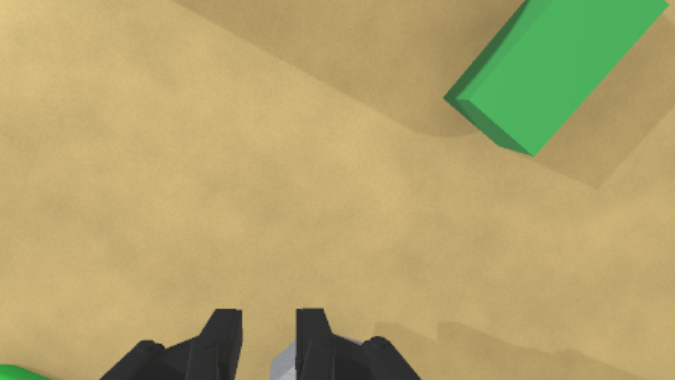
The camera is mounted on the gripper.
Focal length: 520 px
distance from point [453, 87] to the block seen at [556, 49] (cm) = 4.0
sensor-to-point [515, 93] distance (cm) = 16.8
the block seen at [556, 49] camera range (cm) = 16.6
